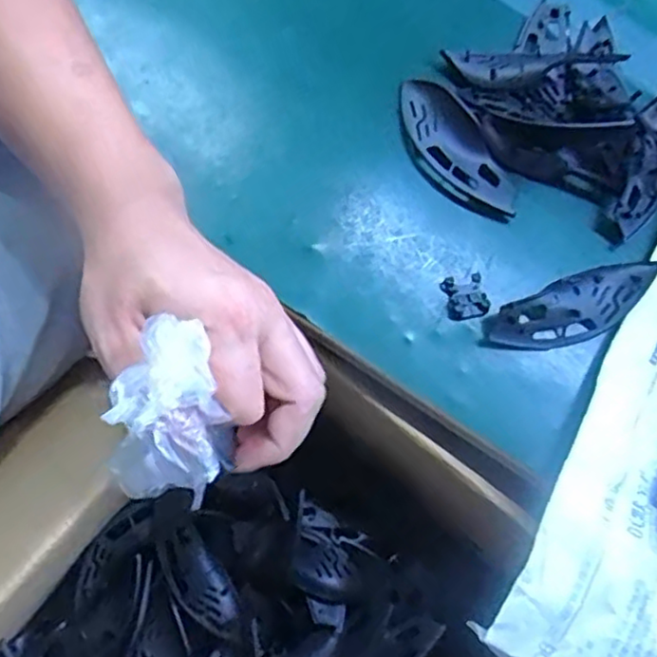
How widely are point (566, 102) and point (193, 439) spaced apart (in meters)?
0.310

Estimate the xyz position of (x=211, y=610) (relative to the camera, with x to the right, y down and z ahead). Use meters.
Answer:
(-0.076, 0.183, 0.443)

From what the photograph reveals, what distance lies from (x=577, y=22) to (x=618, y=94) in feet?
0.239

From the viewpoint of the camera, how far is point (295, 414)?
303mm

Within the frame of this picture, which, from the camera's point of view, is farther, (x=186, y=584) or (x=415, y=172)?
(x=186, y=584)

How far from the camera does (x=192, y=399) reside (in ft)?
0.907

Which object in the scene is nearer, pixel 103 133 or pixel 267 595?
pixel 103 133

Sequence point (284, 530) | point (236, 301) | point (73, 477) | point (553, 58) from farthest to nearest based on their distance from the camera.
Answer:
1. point (284, 530)
2. point (553, 58)
3. point (73, 477)
4. point (236, 301)

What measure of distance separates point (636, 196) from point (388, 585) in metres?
0.295

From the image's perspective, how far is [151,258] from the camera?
29.1cm

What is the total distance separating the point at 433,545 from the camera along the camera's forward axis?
0.465 m

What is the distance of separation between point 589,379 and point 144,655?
328 mm

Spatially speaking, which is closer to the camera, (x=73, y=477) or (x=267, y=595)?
(x=73, y=477)

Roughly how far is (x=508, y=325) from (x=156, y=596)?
0.941 feet

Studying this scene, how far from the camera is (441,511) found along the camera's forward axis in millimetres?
459

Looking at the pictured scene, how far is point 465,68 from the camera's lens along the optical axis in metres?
0.413

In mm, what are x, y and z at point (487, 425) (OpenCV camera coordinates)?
(85, 52, 364)

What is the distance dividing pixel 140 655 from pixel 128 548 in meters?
0.067

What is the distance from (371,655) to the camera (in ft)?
1.472

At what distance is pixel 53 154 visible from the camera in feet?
1.039

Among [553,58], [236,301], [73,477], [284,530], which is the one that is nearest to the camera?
[236,301]

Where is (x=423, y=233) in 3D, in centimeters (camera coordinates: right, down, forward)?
(5.5, -5.5, 38.2)

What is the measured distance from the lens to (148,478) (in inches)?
12.18
